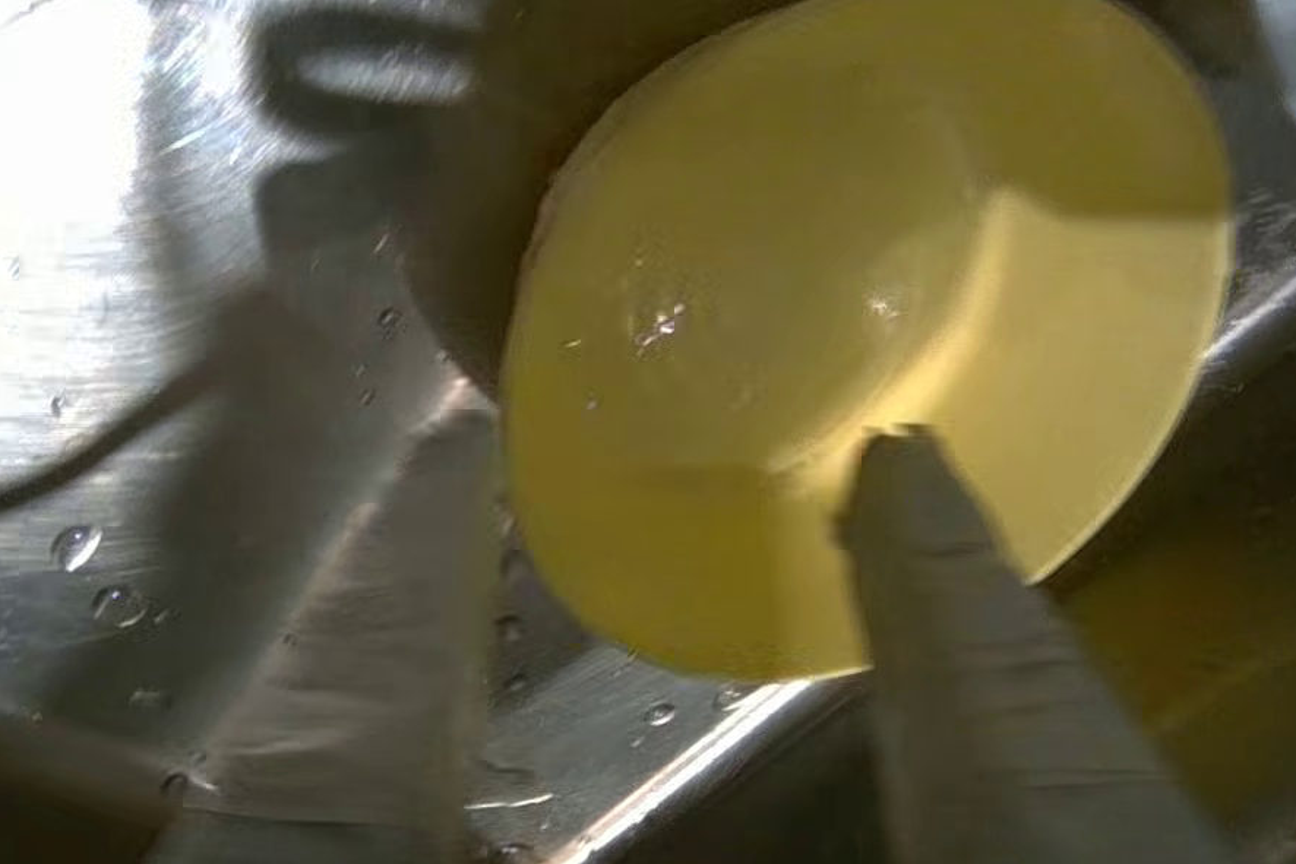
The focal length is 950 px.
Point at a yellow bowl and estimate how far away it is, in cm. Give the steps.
Location: (882, 231)
Opposite edges: (511, 334), (1210, 334)
Size in pixels = 1210 - 511 = 699 px
True size ~ 12.2 cm
Depth = focal length * true size / size in pixels = 950 * 12.2 / 699 = 16.6 cm
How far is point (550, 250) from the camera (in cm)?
15.8
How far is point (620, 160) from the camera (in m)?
0.154
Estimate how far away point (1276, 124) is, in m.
0.190
